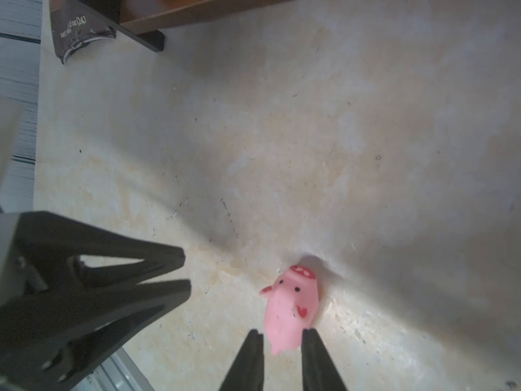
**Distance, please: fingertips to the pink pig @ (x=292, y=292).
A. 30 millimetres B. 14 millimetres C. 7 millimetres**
A. 30 millimetres

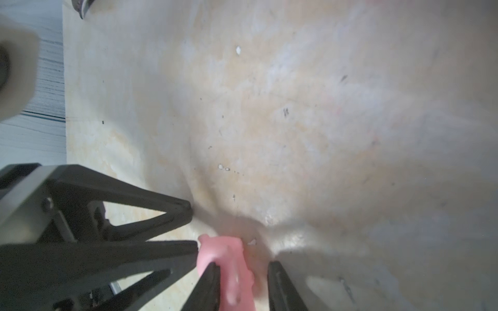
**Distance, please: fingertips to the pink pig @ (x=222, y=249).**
21 millimetres.

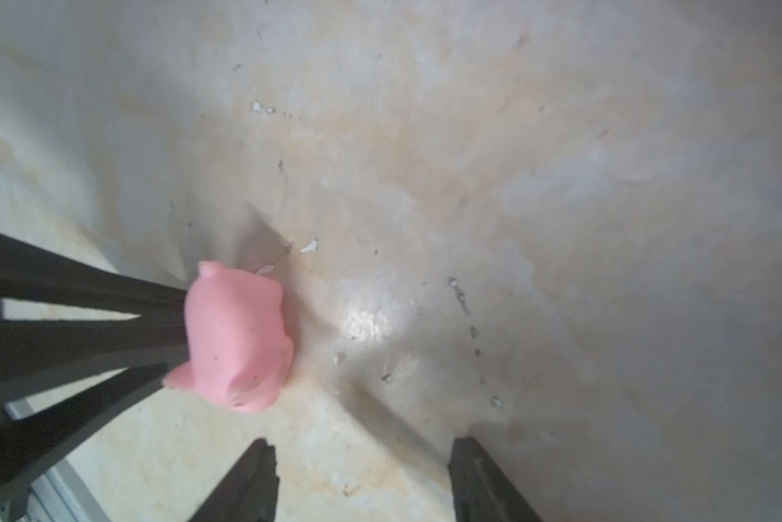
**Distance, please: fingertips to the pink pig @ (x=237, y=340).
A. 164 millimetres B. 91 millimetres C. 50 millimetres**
C. 50 millimetres

